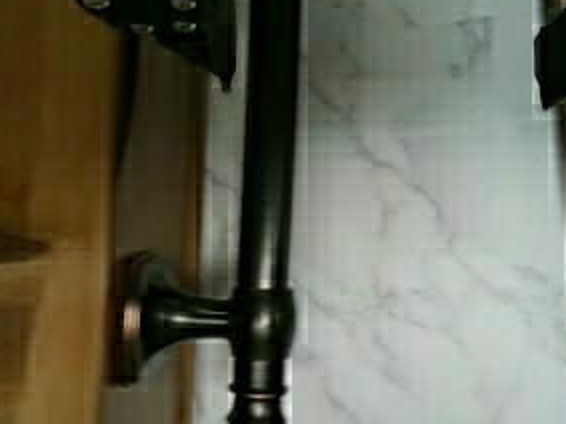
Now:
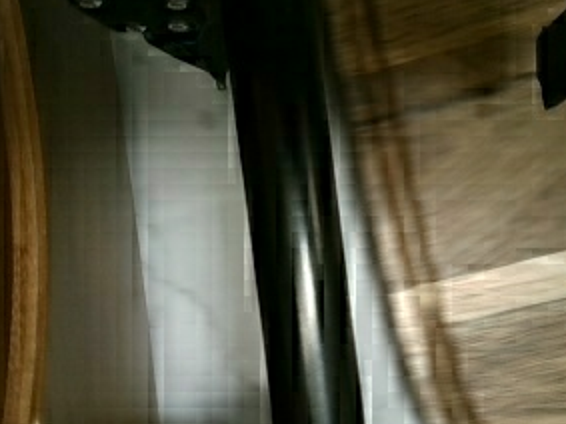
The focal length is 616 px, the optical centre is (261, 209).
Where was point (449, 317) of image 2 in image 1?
out of view
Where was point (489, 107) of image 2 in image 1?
out of view
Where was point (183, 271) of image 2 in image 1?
[423, 177]
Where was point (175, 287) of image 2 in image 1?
[415, 187]
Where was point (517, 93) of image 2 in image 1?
out of view
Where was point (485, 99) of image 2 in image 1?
out of view
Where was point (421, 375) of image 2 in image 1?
out of view
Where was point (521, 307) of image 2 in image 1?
out of view
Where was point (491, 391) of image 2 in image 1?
out of view
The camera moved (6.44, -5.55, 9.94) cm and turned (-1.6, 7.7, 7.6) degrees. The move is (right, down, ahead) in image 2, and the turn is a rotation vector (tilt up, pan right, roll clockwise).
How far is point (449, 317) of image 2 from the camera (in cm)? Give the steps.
In image 1: out of view, so can't triangulate
Estimated depth ≈ 20.6 cm
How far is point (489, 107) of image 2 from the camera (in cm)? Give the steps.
In image 1: out of view, so can't triangulate
Estimated depth ≈ 20.5 cm
